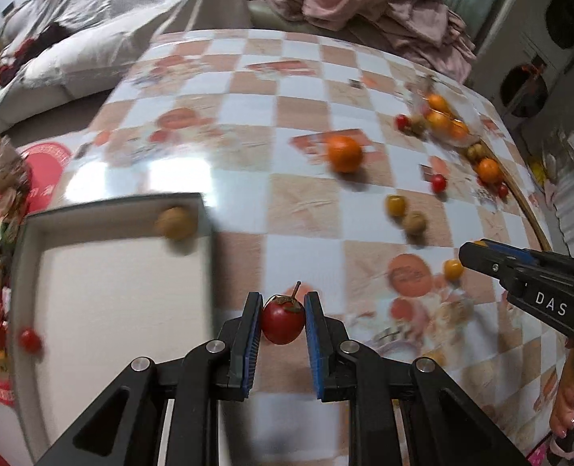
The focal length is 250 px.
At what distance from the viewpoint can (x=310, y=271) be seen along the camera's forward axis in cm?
19.5

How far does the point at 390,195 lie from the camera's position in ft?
0.72

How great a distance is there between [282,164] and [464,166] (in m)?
0.26

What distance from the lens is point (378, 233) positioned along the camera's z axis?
0.22 m

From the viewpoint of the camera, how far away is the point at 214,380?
0.207 ft

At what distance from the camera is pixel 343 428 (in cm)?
14.6

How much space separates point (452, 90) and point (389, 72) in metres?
0.12

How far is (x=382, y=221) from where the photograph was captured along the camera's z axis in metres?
0.22

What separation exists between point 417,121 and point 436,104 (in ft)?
0.25

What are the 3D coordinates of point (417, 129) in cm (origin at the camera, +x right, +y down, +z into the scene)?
(17.3, -13.7, 27.4)

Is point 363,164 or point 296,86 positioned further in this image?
point 296,86

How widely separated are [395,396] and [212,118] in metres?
0.29

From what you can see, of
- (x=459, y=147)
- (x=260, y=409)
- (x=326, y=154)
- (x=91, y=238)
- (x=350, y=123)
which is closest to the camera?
(x=260, y=409)

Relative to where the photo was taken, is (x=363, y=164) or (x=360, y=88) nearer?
(x=363, y=164)

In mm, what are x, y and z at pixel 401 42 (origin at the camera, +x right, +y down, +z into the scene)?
(394, -650, 593)

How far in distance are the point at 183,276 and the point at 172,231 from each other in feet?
0.12

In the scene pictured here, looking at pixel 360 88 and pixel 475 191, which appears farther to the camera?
pixel 360 88

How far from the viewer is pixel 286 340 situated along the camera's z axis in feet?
0.36

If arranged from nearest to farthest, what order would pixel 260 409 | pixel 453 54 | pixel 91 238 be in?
1. pixel 260 409
2. pixel 91 238
3. pixel 453 54

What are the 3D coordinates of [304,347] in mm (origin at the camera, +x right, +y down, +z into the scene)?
(13, 85, 171)

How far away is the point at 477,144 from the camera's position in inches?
11.00

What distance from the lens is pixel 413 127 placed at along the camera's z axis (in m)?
0.28

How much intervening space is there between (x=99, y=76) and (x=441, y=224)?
4.373ft
